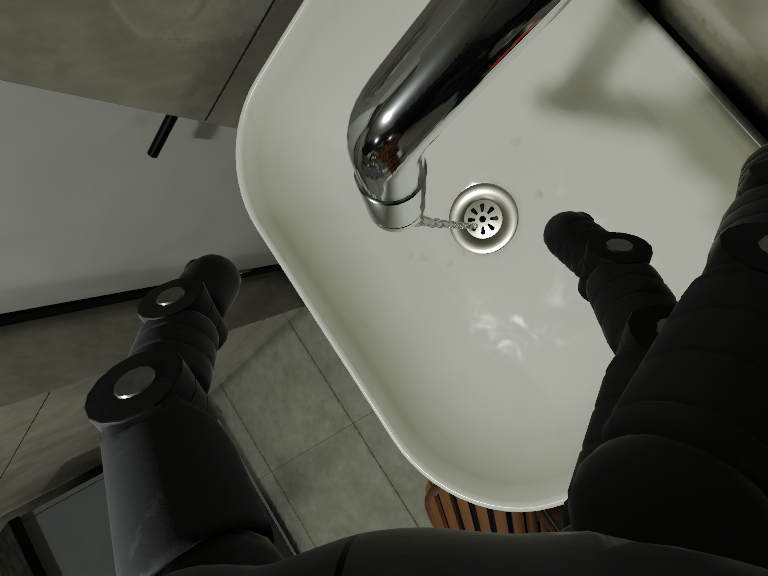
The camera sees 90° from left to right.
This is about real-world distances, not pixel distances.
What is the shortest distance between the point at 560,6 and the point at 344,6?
0.344 m

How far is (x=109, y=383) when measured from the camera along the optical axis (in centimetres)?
8.9

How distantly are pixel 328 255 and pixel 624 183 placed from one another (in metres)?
0.300

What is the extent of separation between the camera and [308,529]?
6.144ft

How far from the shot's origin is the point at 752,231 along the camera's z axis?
0.217 ft

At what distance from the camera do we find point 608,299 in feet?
0.317

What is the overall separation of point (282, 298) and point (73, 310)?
678mm

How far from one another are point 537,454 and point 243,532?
36.8 centimetres

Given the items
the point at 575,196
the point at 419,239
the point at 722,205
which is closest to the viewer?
the point at 722,205

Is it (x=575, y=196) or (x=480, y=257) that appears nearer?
(x=575, y=196)

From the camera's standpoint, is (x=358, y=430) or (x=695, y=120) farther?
(x=358, y=430)

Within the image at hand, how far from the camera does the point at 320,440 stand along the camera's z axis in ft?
5.641

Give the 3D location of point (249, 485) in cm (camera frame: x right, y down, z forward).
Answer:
(-2.6, 3.8, 7.4)

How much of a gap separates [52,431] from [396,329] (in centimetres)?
123.3

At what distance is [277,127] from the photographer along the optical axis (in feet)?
1.427

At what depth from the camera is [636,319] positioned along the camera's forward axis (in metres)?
0.085

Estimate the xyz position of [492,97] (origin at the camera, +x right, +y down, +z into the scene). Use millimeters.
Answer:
(106, -185, 377)

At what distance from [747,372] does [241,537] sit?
74 mm

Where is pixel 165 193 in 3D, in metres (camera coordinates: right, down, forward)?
(-0.469, -0.203, 0.832)

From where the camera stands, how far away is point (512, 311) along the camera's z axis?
40.8 centimetres

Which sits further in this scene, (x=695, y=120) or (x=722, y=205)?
(x=722, y=205)

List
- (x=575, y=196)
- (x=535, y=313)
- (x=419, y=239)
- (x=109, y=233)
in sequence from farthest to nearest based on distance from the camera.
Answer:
1. (x=109, y=233)
2. (x=419, y=239)
3. (x=535, y=313)
4. (x=575, y=196)

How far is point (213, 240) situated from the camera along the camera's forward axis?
1.117 meters
